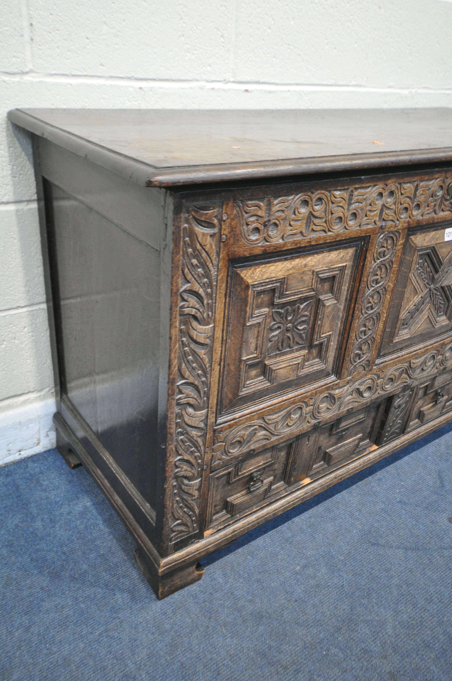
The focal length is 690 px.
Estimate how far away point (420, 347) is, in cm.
141.9
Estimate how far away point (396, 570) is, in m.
1.330
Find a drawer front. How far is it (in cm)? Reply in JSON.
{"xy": [290, 464], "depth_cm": 133.2}
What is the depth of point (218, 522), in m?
1.259
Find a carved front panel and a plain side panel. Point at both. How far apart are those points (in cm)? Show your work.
Carved front panel: at (286, 323), depth ~ 112.6 cm
Plain side panel: at (110, 333), depth ~ 117.6 cm
Offset in the image plane ~ 29.4 cm
Depth offset = 117.6 - 112.6 = 5.0 cm
Straight-line distance = sqrt(offset in the image plane**2 + depth offset**2) = sqrt(29.4**2 + 5.0**2) = 29.8 cm
